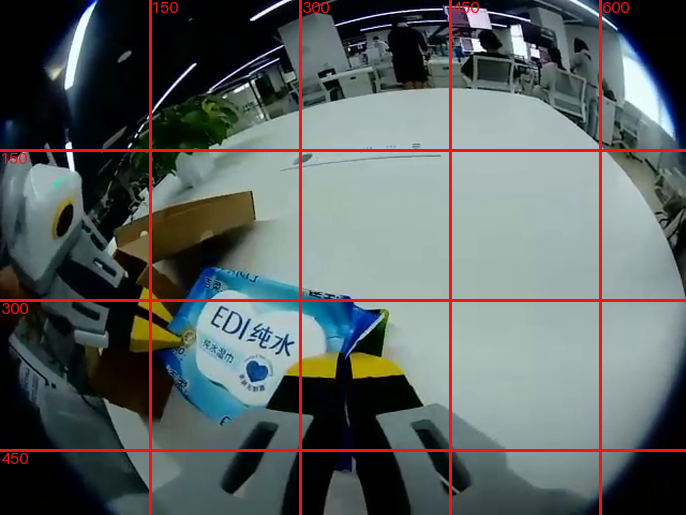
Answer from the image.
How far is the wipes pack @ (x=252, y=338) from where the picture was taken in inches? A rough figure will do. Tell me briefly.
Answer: About 5 inches.
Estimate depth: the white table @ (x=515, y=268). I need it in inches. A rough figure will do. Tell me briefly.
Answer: Close to 6 inches.
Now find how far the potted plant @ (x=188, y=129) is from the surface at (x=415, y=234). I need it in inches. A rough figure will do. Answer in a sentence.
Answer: My estimate is 26 inches.
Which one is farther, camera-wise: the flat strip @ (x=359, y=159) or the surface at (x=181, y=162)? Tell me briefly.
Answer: the surface at (x=181, y=162)
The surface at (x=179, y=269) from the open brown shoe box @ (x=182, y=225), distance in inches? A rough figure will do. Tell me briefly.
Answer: Around 6 inches.
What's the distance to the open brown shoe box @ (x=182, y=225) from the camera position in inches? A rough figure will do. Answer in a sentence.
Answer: It's roughly 7 inches from the lens.
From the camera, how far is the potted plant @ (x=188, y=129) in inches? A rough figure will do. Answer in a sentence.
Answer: The depth is 18 inches.
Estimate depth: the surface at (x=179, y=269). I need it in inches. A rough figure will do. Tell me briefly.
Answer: 12 inches.
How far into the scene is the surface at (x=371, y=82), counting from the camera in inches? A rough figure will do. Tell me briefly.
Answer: Approximately 89 inches.
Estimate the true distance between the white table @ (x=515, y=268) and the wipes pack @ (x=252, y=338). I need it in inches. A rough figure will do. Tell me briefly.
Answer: About 8 inches.
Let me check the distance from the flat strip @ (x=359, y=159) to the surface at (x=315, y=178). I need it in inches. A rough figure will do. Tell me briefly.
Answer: roughly 3 inches
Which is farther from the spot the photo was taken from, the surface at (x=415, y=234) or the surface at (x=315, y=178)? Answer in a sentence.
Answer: The surface at (x=315, y=178) is deeper.
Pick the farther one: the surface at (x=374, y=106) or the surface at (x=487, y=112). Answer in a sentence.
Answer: I think the surface at (x=374, y=106).
